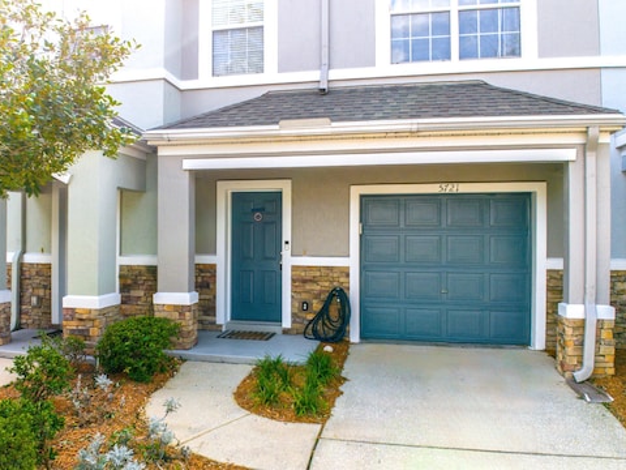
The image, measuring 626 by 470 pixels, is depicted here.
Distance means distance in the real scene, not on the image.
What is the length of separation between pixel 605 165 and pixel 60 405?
6778 mm

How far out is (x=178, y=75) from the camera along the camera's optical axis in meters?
7.86

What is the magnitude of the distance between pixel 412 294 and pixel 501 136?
275cm

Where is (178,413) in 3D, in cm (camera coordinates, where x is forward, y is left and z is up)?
(448, 140, -184)

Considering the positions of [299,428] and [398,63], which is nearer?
[299,428]

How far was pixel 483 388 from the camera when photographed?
5.40 meters

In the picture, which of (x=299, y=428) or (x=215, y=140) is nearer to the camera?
(x=299, y=428)

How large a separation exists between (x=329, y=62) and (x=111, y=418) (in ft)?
20.7

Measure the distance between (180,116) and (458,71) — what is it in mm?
4834

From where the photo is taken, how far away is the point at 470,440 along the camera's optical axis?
415cm

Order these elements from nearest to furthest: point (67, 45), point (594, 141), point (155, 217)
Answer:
point (67, 45) < point (594, 141) < point (155, 217)

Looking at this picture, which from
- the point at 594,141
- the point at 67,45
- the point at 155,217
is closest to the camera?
the point at 67,45

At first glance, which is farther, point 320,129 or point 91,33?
point 320,129

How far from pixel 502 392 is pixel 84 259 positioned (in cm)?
563

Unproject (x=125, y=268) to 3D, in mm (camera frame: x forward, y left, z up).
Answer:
(7301, 3180, -563)

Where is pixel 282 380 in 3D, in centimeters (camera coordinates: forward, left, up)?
(503, 36, -166)

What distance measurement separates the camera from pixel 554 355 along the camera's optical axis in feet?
21.6

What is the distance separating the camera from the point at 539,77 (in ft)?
23.8

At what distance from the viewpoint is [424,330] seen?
7209mm

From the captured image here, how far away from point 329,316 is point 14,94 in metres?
5.22

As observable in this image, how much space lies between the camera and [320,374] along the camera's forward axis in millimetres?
5336

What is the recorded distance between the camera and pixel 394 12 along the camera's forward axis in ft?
24.9

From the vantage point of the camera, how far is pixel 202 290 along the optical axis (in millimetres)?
7519
